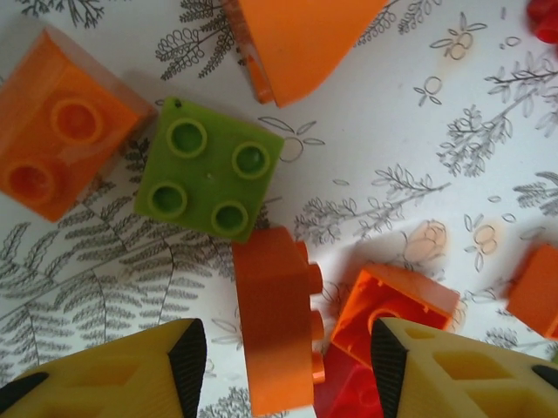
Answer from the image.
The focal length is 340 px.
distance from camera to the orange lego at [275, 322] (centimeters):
9.1
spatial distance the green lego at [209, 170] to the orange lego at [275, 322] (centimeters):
4.4
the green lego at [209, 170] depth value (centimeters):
8.6
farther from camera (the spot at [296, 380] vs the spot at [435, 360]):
spot at [296, 380]
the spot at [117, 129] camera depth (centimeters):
7.2
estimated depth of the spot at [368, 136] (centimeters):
11.3
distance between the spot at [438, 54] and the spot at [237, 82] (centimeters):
6.6
